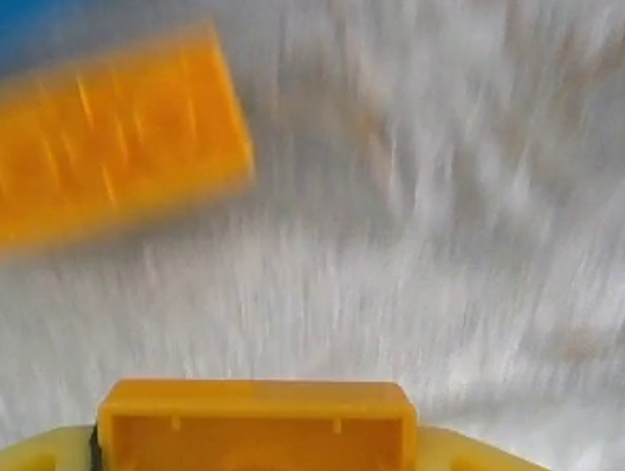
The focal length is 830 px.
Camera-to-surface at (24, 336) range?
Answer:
The camera is 19.2 centimeters from the surface at (24, 336).
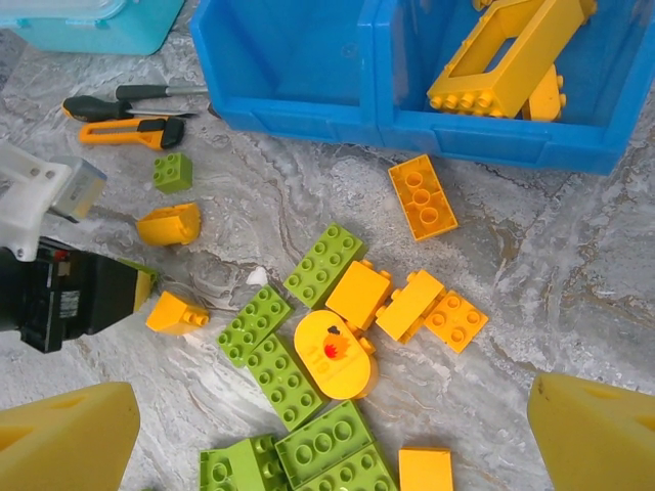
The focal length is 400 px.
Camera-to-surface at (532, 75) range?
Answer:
The camera is 27.3 centimeters from the surface at (532, 75).
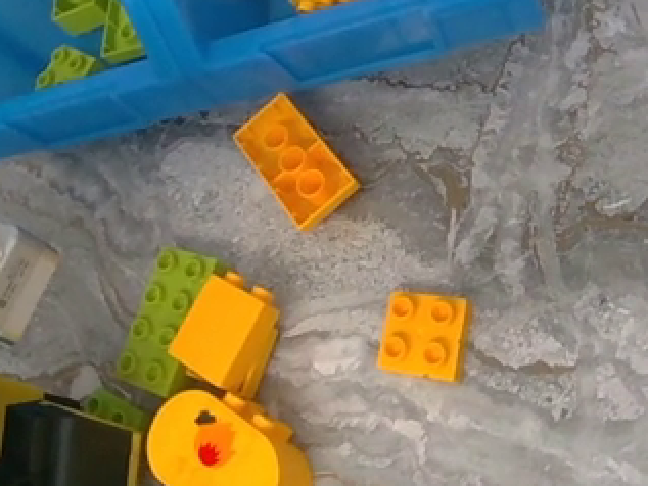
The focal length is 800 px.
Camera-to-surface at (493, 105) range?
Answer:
The camera is 34.3 centimeters from the surface at (493, 105).
